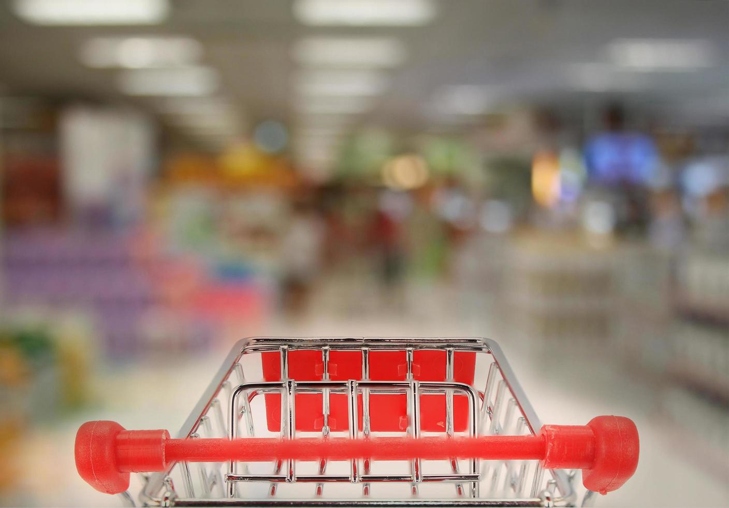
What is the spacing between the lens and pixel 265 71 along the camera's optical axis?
781 centimetres

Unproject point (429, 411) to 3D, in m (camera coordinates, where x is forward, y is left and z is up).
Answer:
(0.99, -0.10, -0.25)

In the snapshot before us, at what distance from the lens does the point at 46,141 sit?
32.5 feet

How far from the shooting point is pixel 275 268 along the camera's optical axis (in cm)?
766

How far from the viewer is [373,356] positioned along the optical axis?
1009mm

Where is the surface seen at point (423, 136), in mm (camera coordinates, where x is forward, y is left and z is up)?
(13469, -1266, 2504)

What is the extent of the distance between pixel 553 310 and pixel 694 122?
261 inches

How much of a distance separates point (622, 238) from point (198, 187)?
5.97 meters

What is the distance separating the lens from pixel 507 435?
2.91ft

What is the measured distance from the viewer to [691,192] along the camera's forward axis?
37.9 feet

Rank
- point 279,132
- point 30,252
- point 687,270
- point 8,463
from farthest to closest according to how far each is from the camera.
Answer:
point 279,132
point 30,252
point 687,270
point 8,463

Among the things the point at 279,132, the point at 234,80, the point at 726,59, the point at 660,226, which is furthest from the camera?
the point at 279,132

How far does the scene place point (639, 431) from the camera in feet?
2.95

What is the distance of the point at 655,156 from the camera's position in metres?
9.57

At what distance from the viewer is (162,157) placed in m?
11.6

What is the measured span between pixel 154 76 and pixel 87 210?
192cm

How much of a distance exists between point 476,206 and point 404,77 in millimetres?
4672

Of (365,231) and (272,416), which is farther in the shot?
(365,231)

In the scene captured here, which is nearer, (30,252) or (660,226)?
(30,252)

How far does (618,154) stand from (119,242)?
269 inches

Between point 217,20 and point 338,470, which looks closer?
point 338,470

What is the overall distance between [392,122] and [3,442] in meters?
9.47

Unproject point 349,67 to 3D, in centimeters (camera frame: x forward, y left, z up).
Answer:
(735, 18, 217)
